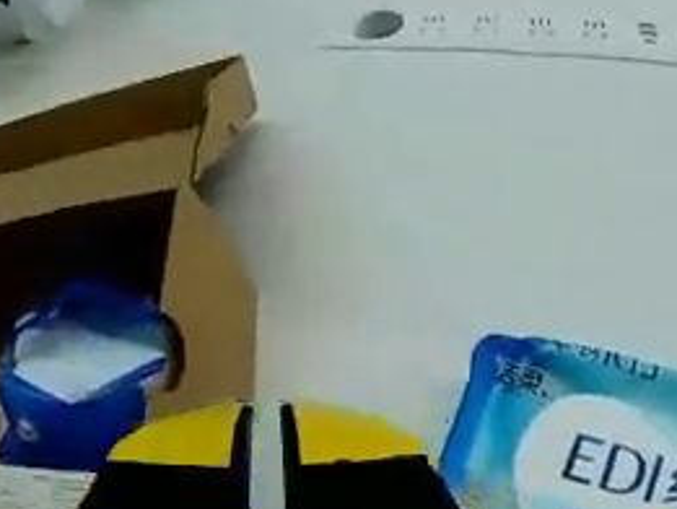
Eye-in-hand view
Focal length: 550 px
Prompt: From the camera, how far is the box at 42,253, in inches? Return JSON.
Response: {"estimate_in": 9.9}

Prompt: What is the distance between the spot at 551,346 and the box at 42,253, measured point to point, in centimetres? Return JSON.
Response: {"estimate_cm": 24.0}

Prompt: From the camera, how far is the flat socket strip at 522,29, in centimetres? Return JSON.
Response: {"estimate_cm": 36.2}

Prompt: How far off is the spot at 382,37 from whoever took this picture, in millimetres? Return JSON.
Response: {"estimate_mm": 395}

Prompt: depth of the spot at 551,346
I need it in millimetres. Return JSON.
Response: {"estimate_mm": 194}

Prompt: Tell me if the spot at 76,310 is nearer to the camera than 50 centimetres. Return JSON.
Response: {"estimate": true}

